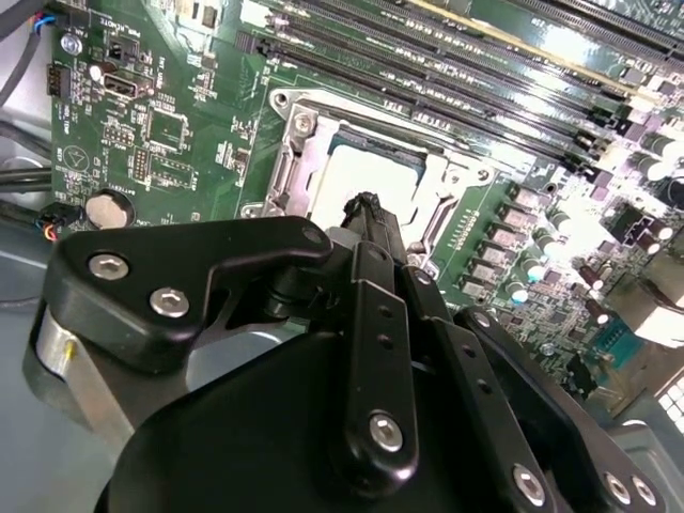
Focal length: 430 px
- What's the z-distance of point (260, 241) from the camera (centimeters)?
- That's 9.9 centimeters.
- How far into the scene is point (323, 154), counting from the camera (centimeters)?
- 18.4 centimeters or so.
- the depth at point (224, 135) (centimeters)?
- 18.9 centimeters.
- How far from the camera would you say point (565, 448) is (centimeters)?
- The camera is 8.9 centimeters from point (565, 448).
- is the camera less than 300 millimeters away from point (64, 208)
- Yes
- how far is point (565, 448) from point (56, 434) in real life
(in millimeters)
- About 170 millimeters apart.
